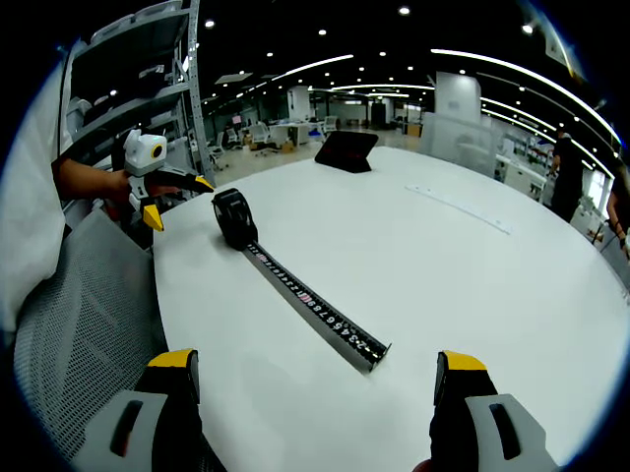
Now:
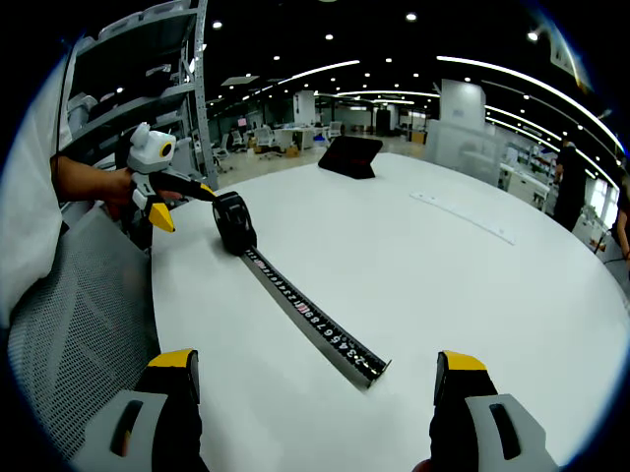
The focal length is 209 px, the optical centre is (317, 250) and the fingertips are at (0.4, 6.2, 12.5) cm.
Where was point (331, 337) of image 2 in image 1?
[333, 324]
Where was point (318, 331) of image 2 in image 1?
[321, 319]
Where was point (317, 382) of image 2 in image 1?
[318, 371]
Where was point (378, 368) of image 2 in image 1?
[379, 352]
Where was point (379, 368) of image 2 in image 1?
[380, 351]
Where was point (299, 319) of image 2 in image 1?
[302, 308]
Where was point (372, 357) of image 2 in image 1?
[373, 341]
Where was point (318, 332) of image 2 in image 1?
[321, 320]
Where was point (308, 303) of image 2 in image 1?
[310, 293]
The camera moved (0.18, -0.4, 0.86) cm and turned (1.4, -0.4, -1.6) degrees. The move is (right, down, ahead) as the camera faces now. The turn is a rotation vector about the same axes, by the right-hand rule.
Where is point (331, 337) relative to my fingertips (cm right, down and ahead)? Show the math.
Same point in image 1: (333, 324)
Lens distortion: small
Without the rotation = (333, 324) rotated by (-1.4, 0.4, 1.6) degrees = (332, 330)
Parallax in y = 330 - 337 = -7 px, too small to triangulate
Depth ≈ 17.6 cm
Right of the camera ≈ 1.2 cm
Down from the camera ≈ 7.9 cm
From the fingertips = (right, down, depth) - fingertips = (1.2, 7.9, 17.6) - (0.4, 6.2, 12.5) = (0.8, 1.7, 5.1) cm
Would the fingertips close on that exact spot? no
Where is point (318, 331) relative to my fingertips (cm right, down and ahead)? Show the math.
Same point in image 1: (321, 319)
Lens distortion: small
Without the rotation = (321, 319) rotated by (-1.4, 0.4, 1.6) degrees = (320, 325)
Parallax in y = 325 - 331 = -6 px, too small to triangulate
Depth ≈ 18.2 cm
Right of the camera ≈ 0.1 cm
Down from the camera ≈ 7.5 cm
From the fingertips = (right, down, depth) - fingertips = (0.1, 7.5, 18.2) - (0.4, 6.2, 12.5) = (-0.3, 1.3, 5.7) cm
Would the fingertips close on that exact spot? no
